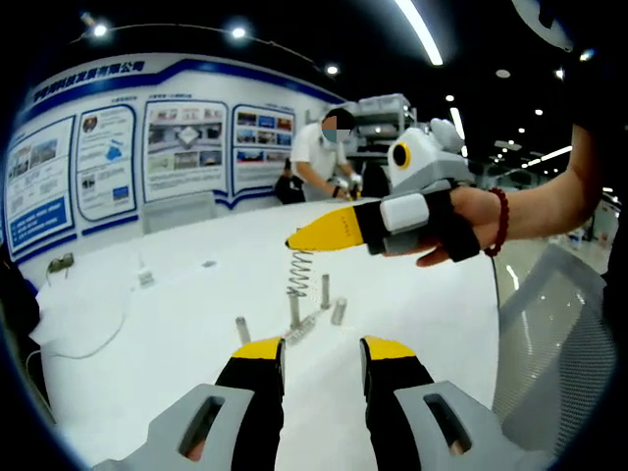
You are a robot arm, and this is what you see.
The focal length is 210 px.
Depth reading at pixel x=209, y=249?
Roughly 22.5 inches
how about pixel x=494, y=229, is it farther than 3 inches from the camera
True or false?
True
What's the depth to pixel x=315, y=141?
Roughly 55.8 inches
Which one is farther, camera-wise: pixel x=251, y=270 or pixel x=280, y=127?
Pixel x=280, y=127
Quick sanity check: pixel x=265, y=196 more than 190 inches out from the camera? True or false?
False
how far pixel x=280, y=127 from pixel x=265, y=196
Roughly 38.4 inches
Find the depth of pixel x=333, y=215.
Roughly 5.3 inches
